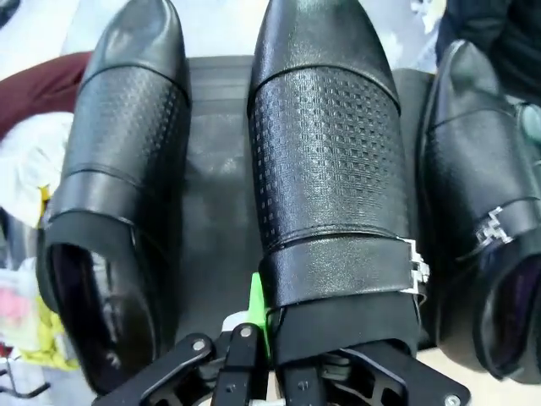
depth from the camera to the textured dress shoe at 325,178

~109 mm.

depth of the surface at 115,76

~153 mm.

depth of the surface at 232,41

~1243 mm.

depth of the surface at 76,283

~145 mm.

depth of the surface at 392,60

~1233 mm.

